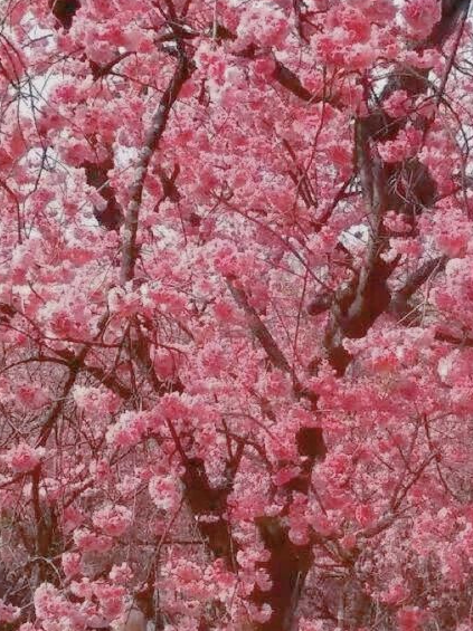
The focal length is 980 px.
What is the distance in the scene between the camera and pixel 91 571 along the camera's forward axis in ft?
38.6

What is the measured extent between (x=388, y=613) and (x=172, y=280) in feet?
31.3

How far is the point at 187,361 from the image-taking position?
576cm

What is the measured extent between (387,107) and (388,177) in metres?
0.57

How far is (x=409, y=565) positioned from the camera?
13644 millimetres

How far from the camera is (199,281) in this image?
6.13m

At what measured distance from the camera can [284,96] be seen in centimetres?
639

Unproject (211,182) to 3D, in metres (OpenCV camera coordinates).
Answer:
(-0.16, -0.85, 6.22)

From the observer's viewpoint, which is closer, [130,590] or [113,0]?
[113,0]

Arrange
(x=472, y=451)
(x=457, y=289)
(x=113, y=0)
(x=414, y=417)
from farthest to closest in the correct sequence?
1. (x=472, y=451)
2. (x=414, y=417)
3. (x=113, y=0)
4. (x=457, y=289)

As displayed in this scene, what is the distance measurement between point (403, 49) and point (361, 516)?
116 inches

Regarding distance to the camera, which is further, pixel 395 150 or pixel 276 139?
pixel 276 139

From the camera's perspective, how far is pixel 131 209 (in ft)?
10.9

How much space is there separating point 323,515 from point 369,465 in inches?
188

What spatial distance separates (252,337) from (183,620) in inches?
151

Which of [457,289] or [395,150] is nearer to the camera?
[457,289]

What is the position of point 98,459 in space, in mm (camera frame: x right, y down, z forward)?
(-773, 811, 5581)

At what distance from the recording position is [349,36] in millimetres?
3323

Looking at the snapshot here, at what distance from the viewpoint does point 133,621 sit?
10087 millimetres

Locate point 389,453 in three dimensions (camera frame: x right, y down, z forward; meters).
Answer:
(1.58, 1.43, 10.09)

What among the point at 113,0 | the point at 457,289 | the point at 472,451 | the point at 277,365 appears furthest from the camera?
the point at 472,451

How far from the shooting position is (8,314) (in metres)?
5.13

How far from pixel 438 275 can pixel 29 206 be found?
129 inches
